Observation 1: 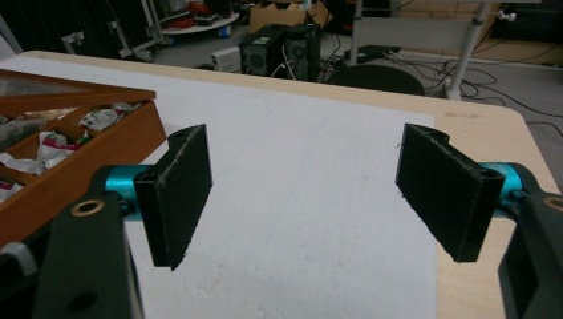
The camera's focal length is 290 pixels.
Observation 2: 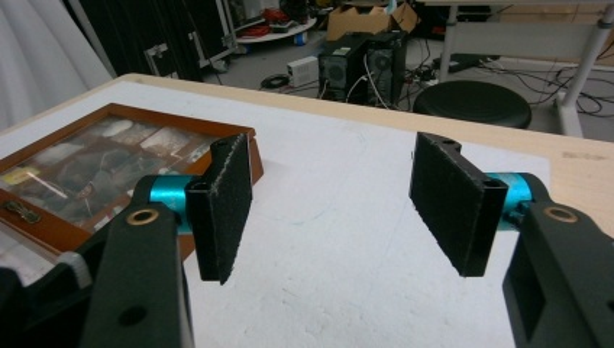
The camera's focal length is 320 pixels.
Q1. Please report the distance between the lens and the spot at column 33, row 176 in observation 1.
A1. 8.8 inches

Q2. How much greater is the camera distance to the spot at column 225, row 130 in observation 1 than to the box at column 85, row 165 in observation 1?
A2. 4.0 inches

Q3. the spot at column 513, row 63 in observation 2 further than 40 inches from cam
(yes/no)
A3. yes

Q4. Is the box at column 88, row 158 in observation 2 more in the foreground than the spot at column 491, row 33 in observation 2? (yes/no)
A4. yes

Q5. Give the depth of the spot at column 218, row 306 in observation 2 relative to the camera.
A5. 10.1 inches

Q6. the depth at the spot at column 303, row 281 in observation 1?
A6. 7.9 inches

